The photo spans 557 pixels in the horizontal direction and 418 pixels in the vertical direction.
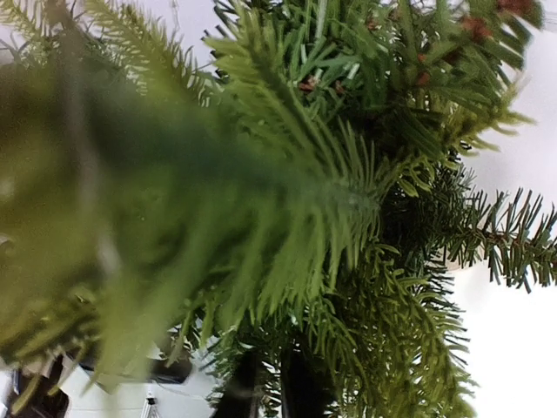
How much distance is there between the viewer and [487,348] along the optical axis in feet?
0.783

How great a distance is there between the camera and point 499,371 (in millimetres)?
220

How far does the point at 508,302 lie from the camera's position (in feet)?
0.768

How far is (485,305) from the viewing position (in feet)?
0.835

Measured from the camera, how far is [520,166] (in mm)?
247

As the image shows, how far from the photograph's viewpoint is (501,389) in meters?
0.211
